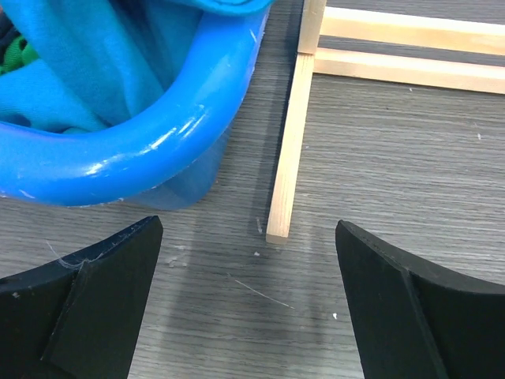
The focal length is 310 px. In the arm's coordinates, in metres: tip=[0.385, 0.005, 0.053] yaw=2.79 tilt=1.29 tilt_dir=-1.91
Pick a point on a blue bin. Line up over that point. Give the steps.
Blue bin: at (158, 159)
Spot straight below the gripper: (250, 245)
Offset right in the picture ≈ -0.018 m
Offset up in the picture ≈ -0.007 m (measured parallel to the ground, though from here the point appears above the landing spot)
Picture right, in the arm's axes = (cos(yaw), sin(yaw)) = (cos(2.79), sin(2.79)) = (-0.939, 0.344)
Picture up, in the arm's axes = (-sin(yaw), cos(yaw)) = (-0.344, -0.939)
Move = offset right × picture right + offset up × picture up = -0.018 × (-0.939, 0.344) + (-0.007) × (-0.344, -0.939) = (0.019, 0.000) m
Goal = tip + move = (0.385, 0.005) + (0.019, 0.000) = (0.404, 0.005) m
Distance to move = √(0.019² + 0.000²) = 0.019 m
Already lined up (within 0.02 m)? 0.019 < 0.02, so yes
